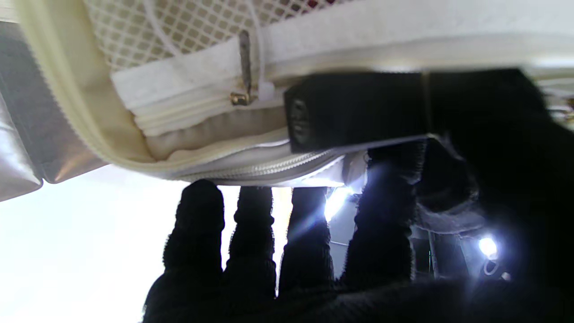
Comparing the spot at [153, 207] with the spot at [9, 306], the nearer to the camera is the spot at [9, 306].
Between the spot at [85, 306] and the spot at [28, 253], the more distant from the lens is the spot at [85, 306].
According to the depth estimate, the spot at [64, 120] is 36.9 cm from the camera.
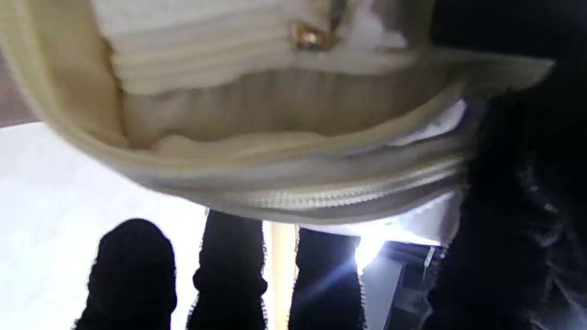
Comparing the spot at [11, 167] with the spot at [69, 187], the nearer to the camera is the spot at [11, 167].
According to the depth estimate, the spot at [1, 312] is 44.7 cm from the camera.
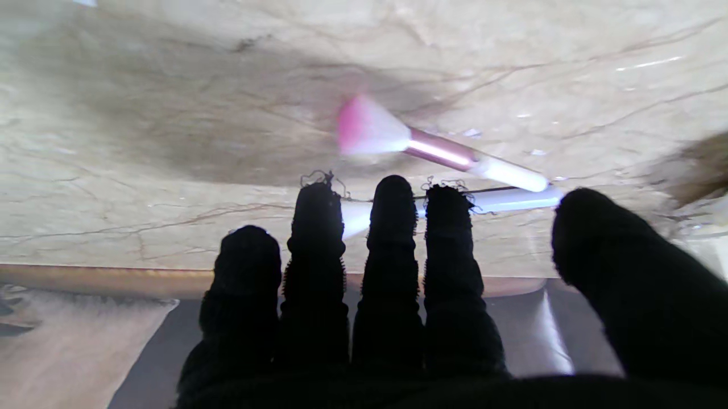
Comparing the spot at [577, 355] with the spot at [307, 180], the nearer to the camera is the spot at [307, 180].
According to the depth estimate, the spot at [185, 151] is 15.7 cm from the camera.
